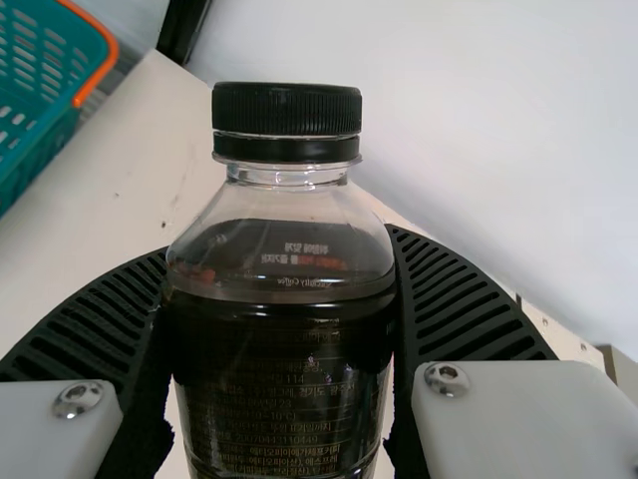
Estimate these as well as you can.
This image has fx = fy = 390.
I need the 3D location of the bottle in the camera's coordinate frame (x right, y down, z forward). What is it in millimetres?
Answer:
(-9, 17, 82)
